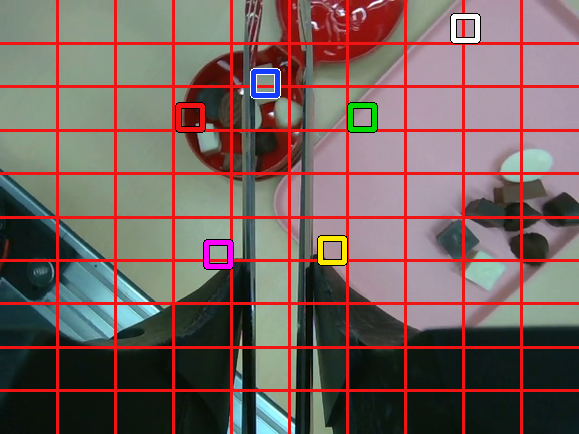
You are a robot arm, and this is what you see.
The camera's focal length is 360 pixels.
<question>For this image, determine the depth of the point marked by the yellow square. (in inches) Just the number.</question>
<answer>13.2</answer>
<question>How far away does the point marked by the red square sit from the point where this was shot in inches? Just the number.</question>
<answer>12.5</answer>
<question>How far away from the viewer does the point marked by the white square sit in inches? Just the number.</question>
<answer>12.4</answer>
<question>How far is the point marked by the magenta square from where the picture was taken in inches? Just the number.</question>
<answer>13.8</answer>
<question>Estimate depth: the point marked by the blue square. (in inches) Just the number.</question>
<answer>12.4</answer>
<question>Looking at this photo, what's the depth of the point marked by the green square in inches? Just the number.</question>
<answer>12.9</answer>
